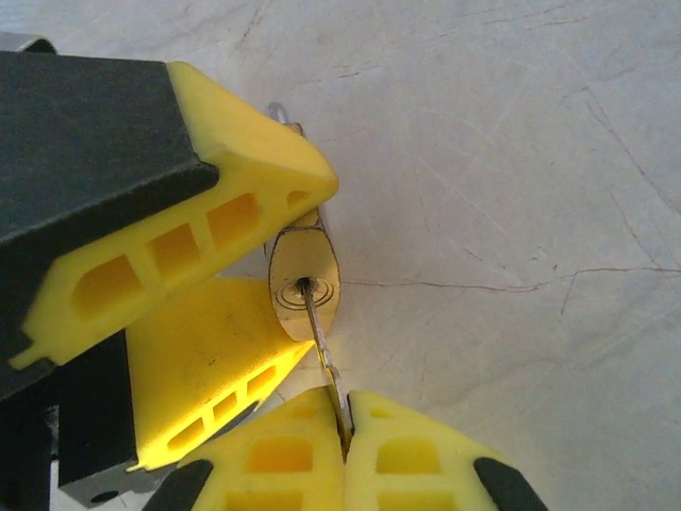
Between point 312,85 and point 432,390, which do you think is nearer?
point 432,390

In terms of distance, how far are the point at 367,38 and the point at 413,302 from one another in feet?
0.342

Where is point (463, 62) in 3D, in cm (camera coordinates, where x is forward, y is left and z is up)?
(13.7, -4.2, 6.4)

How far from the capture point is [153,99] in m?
0.072

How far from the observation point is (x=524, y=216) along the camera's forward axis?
115 mm

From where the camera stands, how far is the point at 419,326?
12.0cm

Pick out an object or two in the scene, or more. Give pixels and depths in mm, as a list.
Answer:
- keyhole (303, 284): 100 mm

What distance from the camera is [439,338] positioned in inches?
4.58

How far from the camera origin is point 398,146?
14.0 centimetres

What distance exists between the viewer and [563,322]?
0.339 feet

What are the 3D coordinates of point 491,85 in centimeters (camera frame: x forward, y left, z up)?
(13.0, -4.9, 5.4)

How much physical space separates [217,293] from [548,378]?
0.091 meters

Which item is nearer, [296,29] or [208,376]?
[208,376]

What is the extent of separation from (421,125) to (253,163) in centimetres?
8.3

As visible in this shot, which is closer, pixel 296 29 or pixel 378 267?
pixel 378 267

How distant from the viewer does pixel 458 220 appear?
0.123m

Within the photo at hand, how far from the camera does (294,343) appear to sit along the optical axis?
117 millimetres

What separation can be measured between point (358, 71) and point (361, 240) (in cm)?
6.7
